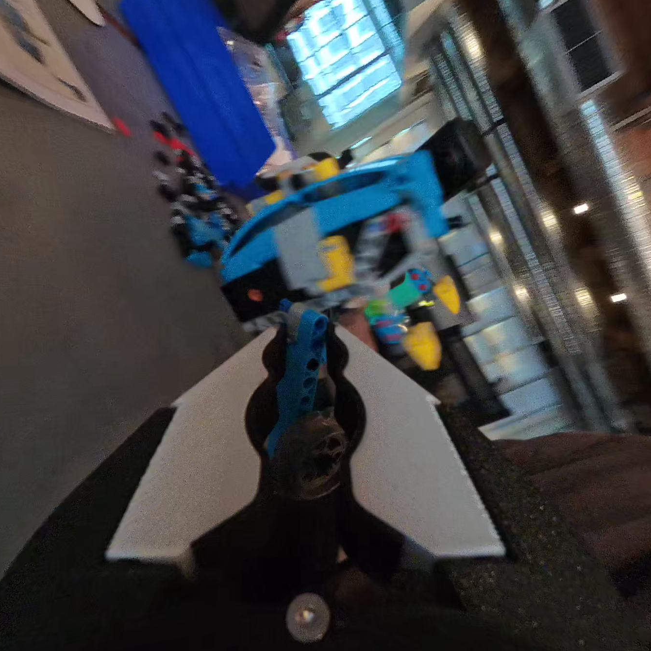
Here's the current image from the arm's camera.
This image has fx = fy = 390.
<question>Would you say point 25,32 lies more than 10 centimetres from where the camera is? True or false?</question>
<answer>true</answer>
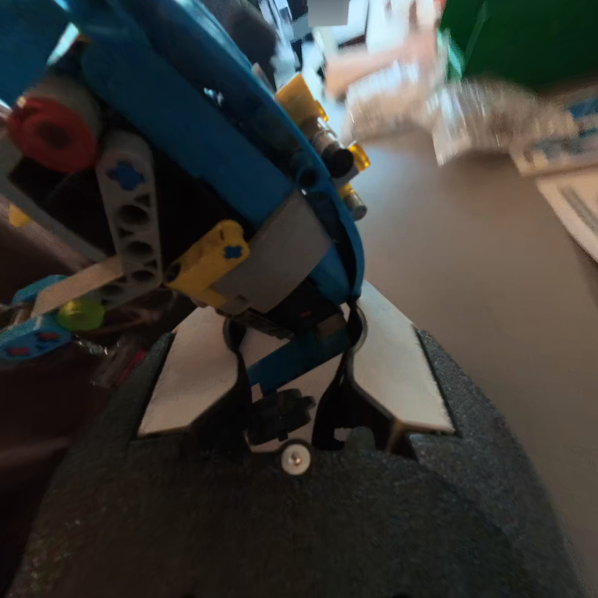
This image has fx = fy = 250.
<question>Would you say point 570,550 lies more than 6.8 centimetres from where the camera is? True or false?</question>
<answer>true</answer>
